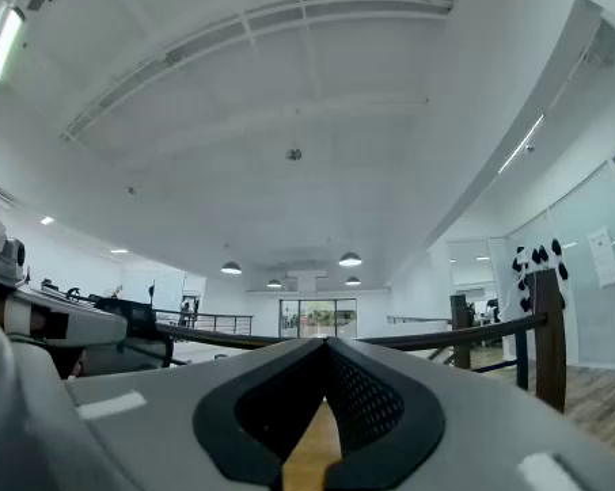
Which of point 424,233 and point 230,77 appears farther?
point 424,233

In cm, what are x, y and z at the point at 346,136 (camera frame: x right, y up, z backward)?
(55.2, 160.2, -273.0)

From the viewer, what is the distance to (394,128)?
2492mm

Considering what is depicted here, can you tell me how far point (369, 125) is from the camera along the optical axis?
2.513m

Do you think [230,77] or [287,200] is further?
[287,200]

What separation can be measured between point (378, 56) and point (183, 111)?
8.417 ft

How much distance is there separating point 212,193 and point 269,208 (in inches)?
50.28

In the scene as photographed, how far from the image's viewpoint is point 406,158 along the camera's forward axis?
3.011 metres

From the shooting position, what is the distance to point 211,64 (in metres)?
1.763

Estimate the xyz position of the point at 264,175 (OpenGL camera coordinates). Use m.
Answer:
(-0.812, 1.278, -3.641)

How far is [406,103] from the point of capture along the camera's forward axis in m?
2.112

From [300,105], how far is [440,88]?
5.492ft

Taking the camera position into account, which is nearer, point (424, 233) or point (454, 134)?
point (454, 134)

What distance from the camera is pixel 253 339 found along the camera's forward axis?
1071 millimetres

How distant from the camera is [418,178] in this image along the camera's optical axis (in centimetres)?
274.7

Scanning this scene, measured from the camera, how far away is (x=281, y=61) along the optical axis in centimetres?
177.9

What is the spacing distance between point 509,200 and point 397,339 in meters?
3.963

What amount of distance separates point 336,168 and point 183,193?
3253 mm

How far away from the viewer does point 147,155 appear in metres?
3.014

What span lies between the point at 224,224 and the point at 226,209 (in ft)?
2.374

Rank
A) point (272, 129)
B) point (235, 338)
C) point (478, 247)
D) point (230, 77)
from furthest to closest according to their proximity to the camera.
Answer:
point (478, 247) → point (272, 129) → point (230, 77) → point (235, 338)

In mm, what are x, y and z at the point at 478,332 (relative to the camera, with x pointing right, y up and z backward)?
(880, -471, -812)

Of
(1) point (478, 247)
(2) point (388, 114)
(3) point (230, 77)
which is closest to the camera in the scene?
(3) point (230, 77)
